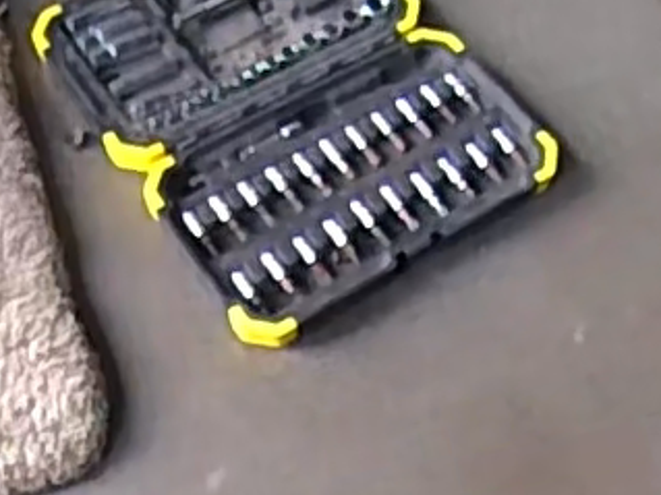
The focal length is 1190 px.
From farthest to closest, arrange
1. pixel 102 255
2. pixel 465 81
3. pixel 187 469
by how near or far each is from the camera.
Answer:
pixel 465 81 → pixel 102 255 → pixel 187 469

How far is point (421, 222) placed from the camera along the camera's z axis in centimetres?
80.6

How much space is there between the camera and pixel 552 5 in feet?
3.102

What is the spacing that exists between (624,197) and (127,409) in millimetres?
373

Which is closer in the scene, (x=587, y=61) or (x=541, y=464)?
(x=541, y=464)

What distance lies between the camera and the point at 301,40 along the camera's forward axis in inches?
34.61

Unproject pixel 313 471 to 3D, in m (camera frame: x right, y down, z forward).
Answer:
(-0.010, 0.136, 0.725)

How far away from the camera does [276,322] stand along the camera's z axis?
29.55 inches

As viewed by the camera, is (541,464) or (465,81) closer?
(541,464)

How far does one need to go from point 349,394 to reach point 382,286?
0.082 m

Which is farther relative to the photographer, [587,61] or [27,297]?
[587,61]

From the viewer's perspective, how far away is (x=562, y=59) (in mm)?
912

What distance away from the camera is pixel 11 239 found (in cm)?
77.9

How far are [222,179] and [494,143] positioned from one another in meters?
0.195

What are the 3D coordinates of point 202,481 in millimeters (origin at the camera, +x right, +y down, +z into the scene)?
(-77, 141, 718)

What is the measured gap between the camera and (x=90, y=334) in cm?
75.2

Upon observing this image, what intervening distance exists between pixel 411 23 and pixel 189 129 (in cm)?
19.1

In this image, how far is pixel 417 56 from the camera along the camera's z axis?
2.891 feet

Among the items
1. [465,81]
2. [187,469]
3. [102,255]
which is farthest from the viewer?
[465,81]

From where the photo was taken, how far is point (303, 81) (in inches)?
33.86

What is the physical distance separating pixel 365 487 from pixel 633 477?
0.163m

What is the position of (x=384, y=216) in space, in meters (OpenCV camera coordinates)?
(0.037, -0.021, 0.811)

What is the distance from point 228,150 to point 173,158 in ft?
0.137
